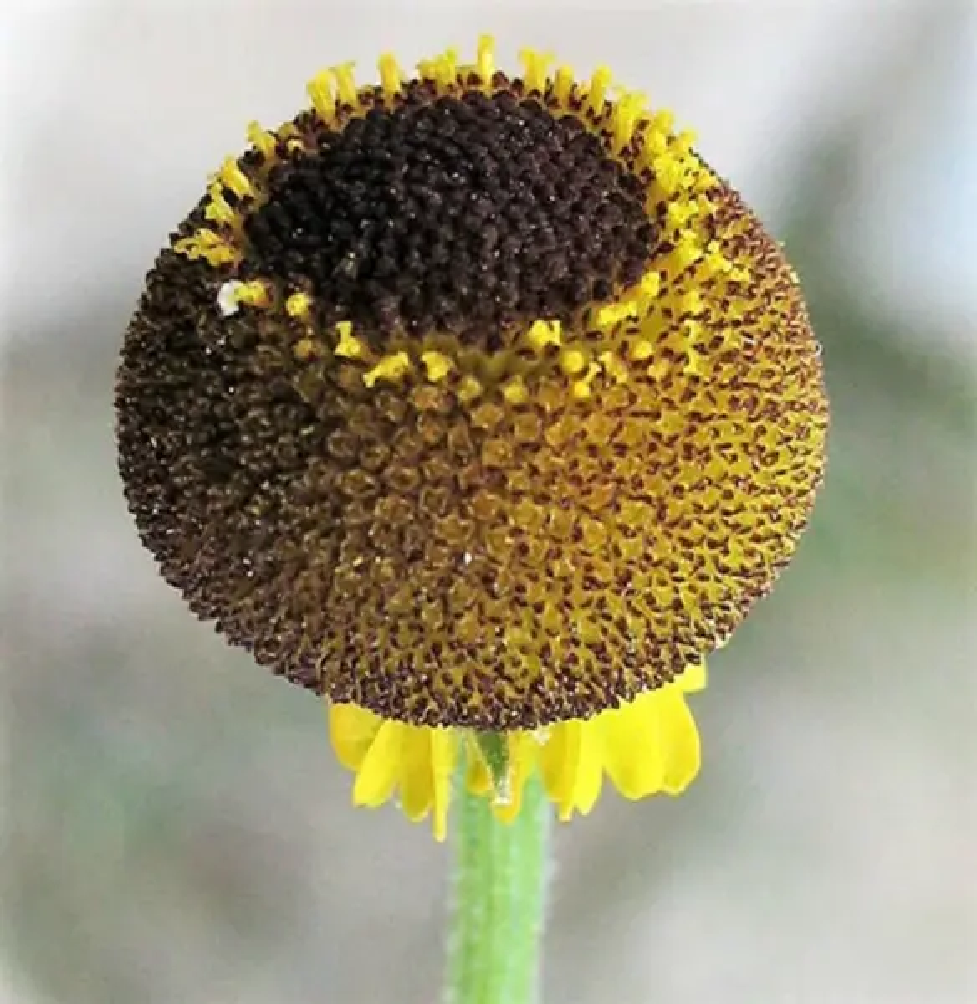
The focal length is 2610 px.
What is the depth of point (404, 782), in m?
0.059
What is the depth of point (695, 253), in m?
0.049
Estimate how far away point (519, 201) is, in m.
0.049
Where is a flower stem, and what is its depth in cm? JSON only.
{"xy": [497, 901], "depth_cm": 5.9}
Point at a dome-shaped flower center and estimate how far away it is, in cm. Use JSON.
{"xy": [452, 216], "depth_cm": 4.8}
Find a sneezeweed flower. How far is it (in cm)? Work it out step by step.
Position in the image: (479, 427)
Edges: (385, 59), (579, 809)
Span in the image = √((579 - 385)² + (809 - 59)²) = 775 px
Actual span ≈ 1.4 cm
Depth = focal length · actual span / span in the image = 2610 · 1.4 / 775 = 4.7 cm
